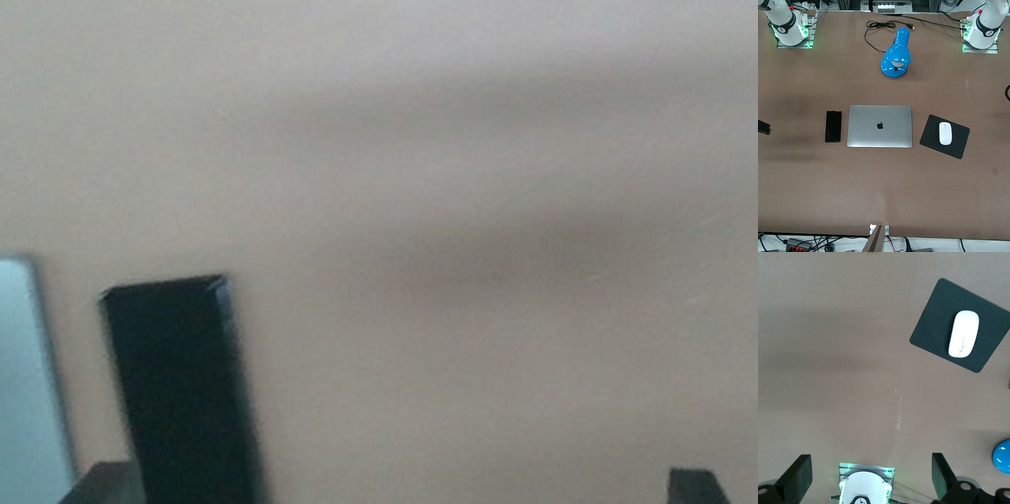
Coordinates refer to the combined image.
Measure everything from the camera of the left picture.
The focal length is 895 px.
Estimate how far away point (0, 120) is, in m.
0.483
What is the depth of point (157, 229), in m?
0.490
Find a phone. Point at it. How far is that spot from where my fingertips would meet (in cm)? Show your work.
Where the fingertips would meet: pixel (414, 489), depth ≈ 16.4 cm
Phone: pixel (185, 406), depth ≈ 50.2 cm
Ahead = object depth - fingertip depth = 50.2 - 16.4 = 33.8 cm
Right of the fingertips ≈ -15.2 cm
Down from the fingertips ≈ 7.7 cm
Total distance = √(ahead² + right² + down²) = √(33.8² + (-15.2)² + 7.7²) = 37.9 cm
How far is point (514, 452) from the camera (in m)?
0.500
